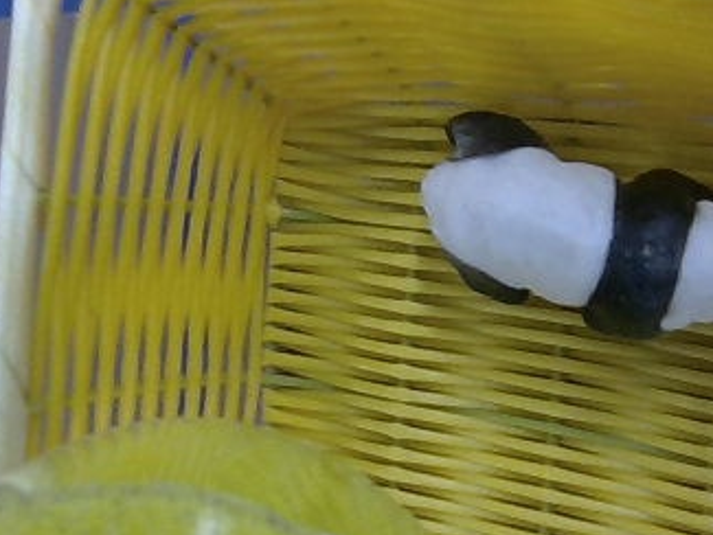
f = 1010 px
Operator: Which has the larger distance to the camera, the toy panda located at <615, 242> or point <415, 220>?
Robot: point <415, 220>
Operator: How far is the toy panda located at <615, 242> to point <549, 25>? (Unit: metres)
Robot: 0.046 m
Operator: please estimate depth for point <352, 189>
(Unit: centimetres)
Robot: 26.5 cm
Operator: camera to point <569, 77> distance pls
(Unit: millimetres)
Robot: 229 mm
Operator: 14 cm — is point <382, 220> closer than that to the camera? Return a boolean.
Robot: false
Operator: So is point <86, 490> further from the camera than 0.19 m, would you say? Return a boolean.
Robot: false
